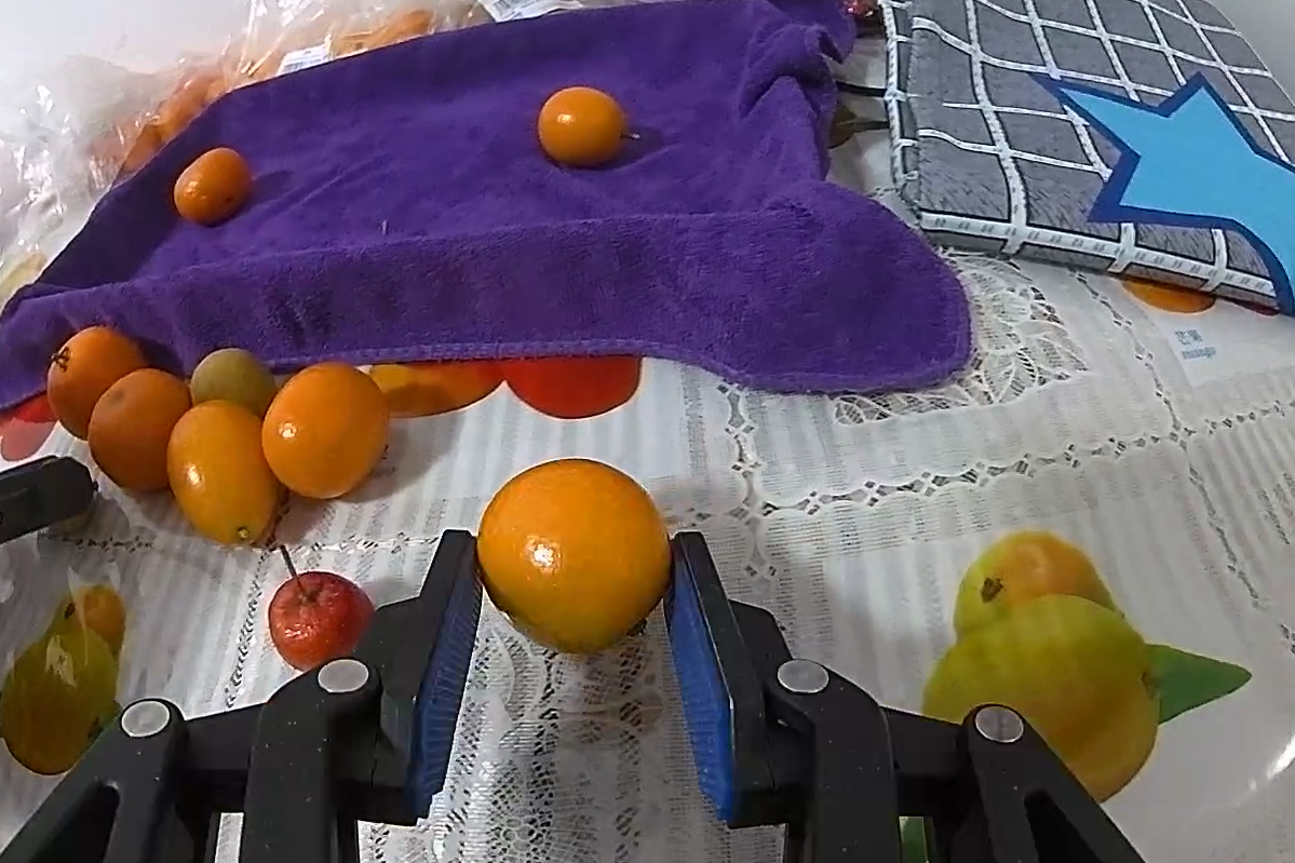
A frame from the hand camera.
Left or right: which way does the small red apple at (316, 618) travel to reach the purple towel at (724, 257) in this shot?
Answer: right
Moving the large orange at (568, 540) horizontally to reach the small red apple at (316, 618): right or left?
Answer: left
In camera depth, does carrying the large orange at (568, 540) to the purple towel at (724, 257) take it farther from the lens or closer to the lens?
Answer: farther
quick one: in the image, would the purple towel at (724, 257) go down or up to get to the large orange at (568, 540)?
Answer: down
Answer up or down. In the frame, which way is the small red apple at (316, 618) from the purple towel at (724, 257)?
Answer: down
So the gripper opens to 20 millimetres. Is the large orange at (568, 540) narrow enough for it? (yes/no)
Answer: no
